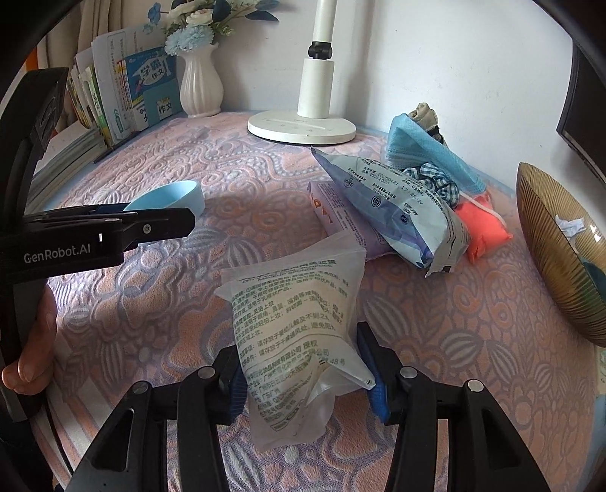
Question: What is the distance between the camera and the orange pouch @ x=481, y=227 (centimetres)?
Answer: About 15.0cm.

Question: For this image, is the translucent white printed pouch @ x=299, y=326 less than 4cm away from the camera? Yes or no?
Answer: no

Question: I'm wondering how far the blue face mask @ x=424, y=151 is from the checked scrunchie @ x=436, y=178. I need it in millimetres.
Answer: Just about 27mm.

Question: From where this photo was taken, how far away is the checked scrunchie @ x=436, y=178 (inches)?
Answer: Around 6.8in.

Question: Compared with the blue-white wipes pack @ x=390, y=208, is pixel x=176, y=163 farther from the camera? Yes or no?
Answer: yes

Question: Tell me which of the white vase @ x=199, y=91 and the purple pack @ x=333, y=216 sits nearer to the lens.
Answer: That's the purple pack.

